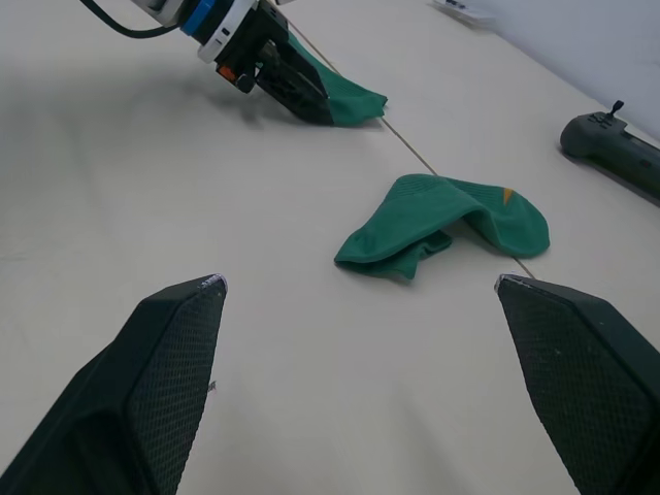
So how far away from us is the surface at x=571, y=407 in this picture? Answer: 2.8 in
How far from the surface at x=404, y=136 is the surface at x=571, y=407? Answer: 13.3 in
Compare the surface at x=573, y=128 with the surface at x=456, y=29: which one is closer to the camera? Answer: the surface at x=573, y=128
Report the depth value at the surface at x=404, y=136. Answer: 15.0 in
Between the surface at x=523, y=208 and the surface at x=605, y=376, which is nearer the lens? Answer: the surface at x=605, y=376
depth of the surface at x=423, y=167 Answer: 13.8 in
